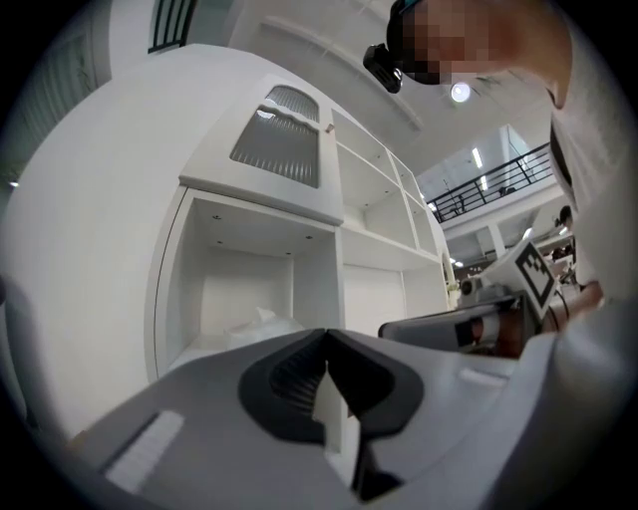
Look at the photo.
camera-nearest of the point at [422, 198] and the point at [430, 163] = point at [422, 198]
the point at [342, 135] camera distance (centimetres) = 66
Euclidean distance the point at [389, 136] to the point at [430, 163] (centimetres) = 170
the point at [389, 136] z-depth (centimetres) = 403
